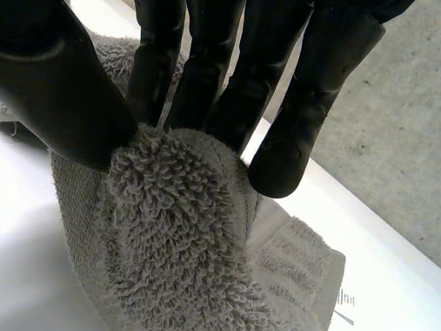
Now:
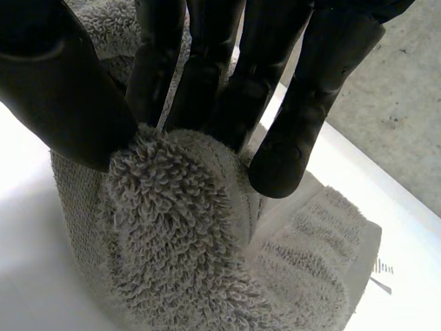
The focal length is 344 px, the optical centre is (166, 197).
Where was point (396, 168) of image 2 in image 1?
[364, 192]
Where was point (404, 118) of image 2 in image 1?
[370, 145]
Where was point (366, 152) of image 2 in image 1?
[336, 177]
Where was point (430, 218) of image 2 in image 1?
[396, 241]
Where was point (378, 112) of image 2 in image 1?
[346, 139]
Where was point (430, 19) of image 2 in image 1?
[388, 54]
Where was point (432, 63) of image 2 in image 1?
[393, 94]
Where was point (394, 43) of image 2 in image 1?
[358, 74]
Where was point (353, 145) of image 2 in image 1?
[324, 170]
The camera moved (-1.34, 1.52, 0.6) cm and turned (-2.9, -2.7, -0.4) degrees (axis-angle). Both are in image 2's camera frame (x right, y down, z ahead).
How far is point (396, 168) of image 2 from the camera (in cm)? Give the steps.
In image 1: (364, 192)
Lens distortion: small
Corrected for the turn = (364, 192) rotated by (2.9, 2.7, 0.4) degrees = (387, 176)
Disparity in x = 387 - 396 = -9 px, too small to triangulate
Estimated depth ~ 62.9 cm
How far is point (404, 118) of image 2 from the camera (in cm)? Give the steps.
In image 1: (370, 145)
Lens distortion: small
Corrected for the turn = (370, 145) rotated by (2.9, 2.7, 0.4) degrees = (395, 127)
Disparity in x = 395 - 404 = -9 px, too small to triangulate
Estimated depth ~ 60.9 cm
